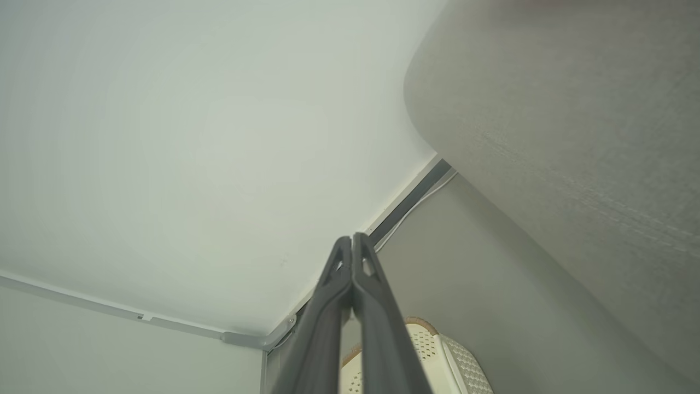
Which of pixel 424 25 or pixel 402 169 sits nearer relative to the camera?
pixel 424 25

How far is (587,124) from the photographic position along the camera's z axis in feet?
0.54

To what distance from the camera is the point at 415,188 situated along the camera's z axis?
0.79 meters

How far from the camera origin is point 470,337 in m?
0.52

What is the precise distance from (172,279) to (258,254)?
27.1 centimetres

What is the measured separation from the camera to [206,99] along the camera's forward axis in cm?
55.2

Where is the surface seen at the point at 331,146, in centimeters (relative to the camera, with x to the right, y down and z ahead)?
(-4.5, -17.9, 66.7)

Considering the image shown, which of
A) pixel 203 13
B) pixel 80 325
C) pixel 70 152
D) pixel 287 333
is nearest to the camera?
pixel 203 13

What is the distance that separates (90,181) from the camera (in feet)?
1.96

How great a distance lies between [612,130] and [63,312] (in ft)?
3.76

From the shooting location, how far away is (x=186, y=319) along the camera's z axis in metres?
0.92

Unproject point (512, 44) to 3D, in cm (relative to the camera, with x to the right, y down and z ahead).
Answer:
(14.6, -15.6, 23.5)

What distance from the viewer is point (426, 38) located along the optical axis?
42.0 cm

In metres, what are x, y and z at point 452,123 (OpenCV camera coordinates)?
(0.119, -0.109, 0.308)

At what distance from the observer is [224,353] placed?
0.93 metres

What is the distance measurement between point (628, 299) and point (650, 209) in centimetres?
7.0

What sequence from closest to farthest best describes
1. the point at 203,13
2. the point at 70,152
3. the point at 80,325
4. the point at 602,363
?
the point at 602,363
the point at 203,13
the point at 70,152
the point at 80,325

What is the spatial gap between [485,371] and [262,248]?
636 millimetres

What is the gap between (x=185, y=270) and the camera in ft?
2.63

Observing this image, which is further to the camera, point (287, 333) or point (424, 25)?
point (287, 333)

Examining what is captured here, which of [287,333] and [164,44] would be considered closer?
[164,44]

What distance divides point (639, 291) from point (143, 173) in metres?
0.81

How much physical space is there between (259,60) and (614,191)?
1.922 ft
